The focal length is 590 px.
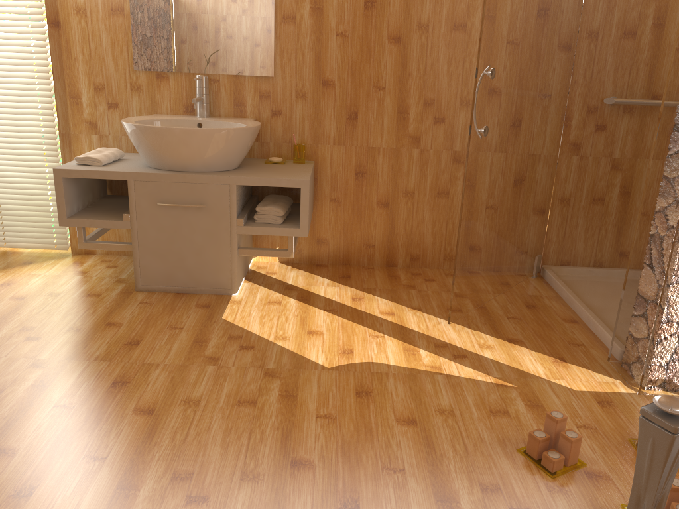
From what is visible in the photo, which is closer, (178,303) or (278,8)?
(178,303)

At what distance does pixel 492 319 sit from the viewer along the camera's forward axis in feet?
8.69

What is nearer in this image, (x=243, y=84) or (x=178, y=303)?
(x=178, y=303)

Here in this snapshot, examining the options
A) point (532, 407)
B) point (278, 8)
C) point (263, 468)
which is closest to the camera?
point (263, 468)

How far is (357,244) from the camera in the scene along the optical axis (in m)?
3.22

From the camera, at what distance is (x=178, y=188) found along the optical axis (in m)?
2.62

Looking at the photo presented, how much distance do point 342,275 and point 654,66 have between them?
188 centimetres

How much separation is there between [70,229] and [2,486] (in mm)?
1930

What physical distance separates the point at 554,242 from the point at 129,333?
2223 mm

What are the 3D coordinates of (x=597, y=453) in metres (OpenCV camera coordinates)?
(0.77, 0.60, 1.76)

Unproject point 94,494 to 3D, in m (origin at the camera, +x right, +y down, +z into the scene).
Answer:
(-0.63, 0.61, 1.51)

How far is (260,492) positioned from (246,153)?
1.66m

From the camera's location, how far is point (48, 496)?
149 cm

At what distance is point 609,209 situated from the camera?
3156 millimetres

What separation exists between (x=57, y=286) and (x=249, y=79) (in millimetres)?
1372

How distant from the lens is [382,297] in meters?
2.84

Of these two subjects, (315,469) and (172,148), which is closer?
(315,469)

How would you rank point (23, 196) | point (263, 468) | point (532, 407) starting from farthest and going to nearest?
1. point (23, 196)
2. point (532, 407)
3. point (263, 468)

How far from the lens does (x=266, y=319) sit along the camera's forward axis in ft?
8.35

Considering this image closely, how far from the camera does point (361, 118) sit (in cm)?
301

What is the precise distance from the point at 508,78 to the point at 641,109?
104 cm

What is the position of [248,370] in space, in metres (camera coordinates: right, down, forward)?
(-0.33, 0.42, 2.13)

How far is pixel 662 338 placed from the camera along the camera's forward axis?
2.02 m
